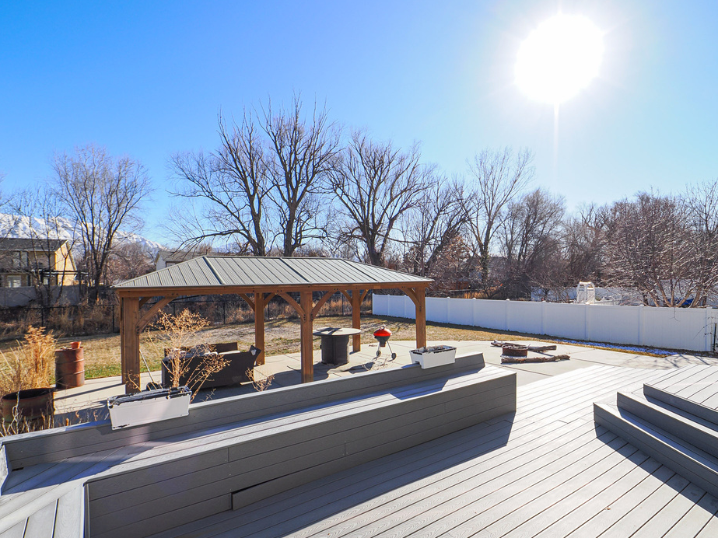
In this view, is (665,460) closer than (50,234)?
Yes

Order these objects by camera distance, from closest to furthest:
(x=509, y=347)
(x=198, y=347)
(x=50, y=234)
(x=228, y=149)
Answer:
1. (x=198, y=347)
2. (x=509, y=347)
3. (x=50, y=234)
4. (x=228, y=149)

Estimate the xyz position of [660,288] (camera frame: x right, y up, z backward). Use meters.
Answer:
(9.71, -0.64, -11.66)

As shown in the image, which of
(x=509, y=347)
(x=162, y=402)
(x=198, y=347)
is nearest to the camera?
(x=162, y=402)

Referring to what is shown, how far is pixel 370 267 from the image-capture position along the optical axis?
28.7ft

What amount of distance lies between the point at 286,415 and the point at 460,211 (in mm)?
22440

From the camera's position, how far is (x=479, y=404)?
4181 mm

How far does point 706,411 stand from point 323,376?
17.1 feet

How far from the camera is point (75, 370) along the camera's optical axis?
6.33 m

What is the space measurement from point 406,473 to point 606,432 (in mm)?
2465

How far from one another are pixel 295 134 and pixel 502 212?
14.1 m

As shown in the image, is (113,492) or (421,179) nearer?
(113,492)

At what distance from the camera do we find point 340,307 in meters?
19.2

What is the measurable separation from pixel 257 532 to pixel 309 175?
21798mm

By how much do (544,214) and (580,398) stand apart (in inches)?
866

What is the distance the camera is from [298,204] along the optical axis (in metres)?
22.5

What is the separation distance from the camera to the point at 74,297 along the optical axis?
17.3 m

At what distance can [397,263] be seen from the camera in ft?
80.5

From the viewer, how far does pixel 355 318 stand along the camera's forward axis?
943cm

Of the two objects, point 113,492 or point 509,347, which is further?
point 509,347

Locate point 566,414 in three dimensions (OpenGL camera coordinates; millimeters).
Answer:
(2572, -1805, -4441)

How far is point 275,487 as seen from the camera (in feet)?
9.14

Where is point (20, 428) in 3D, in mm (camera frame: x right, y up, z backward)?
(-3497, -1651, -3673)
